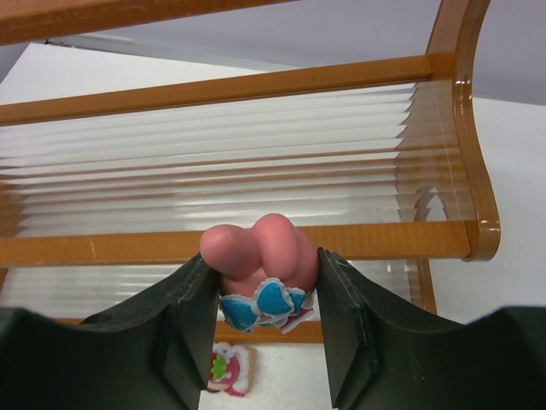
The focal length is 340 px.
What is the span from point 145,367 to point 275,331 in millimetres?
260

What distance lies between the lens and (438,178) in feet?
0.717

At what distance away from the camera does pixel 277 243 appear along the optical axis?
116 mm

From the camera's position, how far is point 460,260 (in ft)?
1.055

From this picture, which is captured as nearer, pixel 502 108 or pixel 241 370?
pixel 241 370

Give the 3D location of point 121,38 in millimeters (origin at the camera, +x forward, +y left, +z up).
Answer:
(566, 255, 281)

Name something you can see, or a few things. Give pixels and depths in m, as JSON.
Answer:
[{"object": "pink figurine", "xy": [257, 252], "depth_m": 0.115}, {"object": "shelf", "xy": [385, 241], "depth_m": 0.186}]

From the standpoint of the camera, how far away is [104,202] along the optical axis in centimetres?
42.1

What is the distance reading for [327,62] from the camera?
46.8 cm

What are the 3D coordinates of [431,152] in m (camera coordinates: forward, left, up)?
(0.236, -0.113, 0.036)

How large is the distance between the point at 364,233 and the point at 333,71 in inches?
4.84

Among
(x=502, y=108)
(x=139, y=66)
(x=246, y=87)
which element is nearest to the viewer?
(x=246, y=87)

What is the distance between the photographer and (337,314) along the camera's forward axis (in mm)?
104

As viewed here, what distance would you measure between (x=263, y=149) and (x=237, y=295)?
288mm

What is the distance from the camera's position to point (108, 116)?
276 millimetres

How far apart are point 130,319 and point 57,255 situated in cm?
18.3

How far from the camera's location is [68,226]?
41.6 cm

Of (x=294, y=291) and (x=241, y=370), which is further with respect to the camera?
(x=241, y=370)
